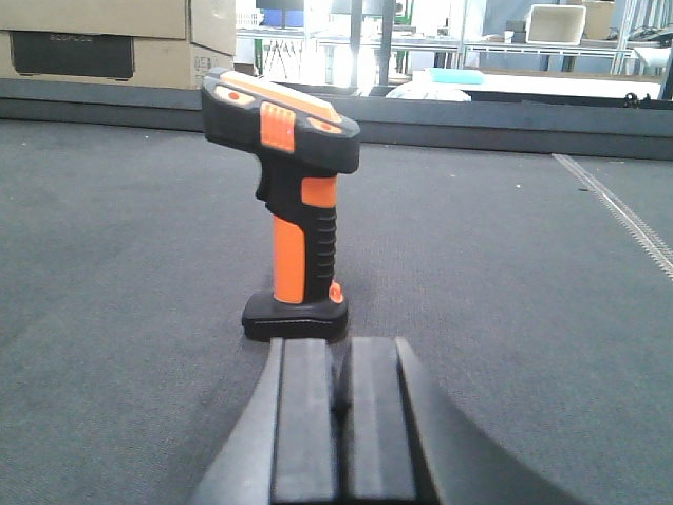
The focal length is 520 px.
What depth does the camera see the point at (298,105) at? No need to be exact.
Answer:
321 millimetres
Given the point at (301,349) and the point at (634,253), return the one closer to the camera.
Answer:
The point at (301,349)
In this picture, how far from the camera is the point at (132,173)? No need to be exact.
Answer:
756 millimetres
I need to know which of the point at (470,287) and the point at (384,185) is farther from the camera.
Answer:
The point at (384,185)
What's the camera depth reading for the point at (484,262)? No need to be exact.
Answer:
519 millimetres
